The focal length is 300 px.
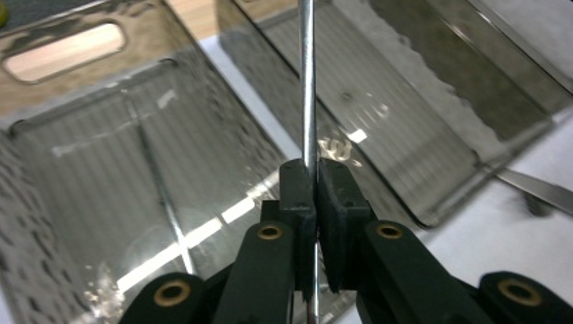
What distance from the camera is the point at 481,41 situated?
277 mm

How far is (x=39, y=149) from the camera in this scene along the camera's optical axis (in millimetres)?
241

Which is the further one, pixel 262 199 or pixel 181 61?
pixel 181 61

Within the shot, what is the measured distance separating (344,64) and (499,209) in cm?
20.7

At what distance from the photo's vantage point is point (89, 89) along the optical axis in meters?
0.267

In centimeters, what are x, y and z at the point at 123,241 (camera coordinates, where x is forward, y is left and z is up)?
(22.2, 12.2, -5.9)

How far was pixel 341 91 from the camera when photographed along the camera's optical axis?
0.308 m

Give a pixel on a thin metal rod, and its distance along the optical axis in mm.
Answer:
(308, 79), 101 mm

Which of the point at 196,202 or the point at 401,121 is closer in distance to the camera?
the point at 196,202

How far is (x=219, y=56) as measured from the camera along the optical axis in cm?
30.6

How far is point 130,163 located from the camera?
9.72 inches

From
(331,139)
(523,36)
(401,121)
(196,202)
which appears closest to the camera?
(331,139)

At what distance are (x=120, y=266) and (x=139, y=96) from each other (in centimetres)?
14.8

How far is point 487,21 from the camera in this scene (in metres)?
0.268

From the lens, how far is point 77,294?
196 millimetres

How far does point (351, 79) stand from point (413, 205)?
141 millimetres

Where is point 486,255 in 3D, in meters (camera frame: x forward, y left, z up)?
(0.259, -0.173, -0.081)

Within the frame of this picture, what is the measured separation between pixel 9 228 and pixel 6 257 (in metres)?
0.025
